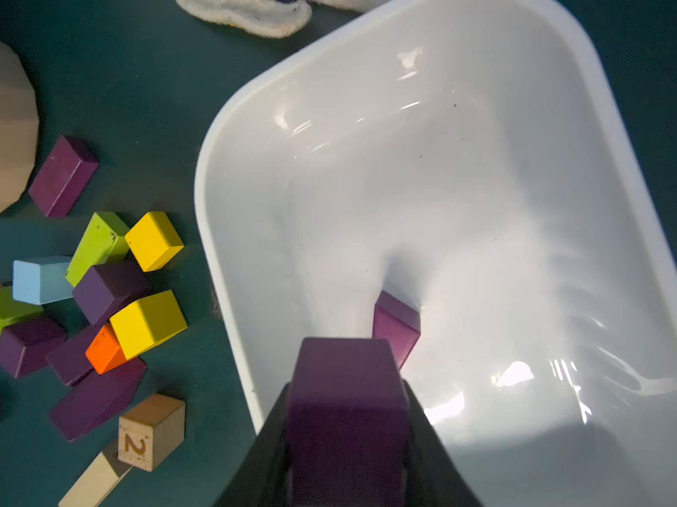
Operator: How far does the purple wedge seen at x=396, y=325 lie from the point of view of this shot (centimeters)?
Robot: Its depth is about 14.4 cm.
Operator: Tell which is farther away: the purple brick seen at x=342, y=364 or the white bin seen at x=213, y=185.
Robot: The white bin lies farther out.
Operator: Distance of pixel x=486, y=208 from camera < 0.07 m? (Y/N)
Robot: N
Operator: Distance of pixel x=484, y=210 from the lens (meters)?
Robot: Roughly 0.157 m from the viewpoint.
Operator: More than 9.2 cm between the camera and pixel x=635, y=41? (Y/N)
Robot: Y
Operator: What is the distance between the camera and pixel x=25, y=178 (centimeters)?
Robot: Around 24.2 cm.
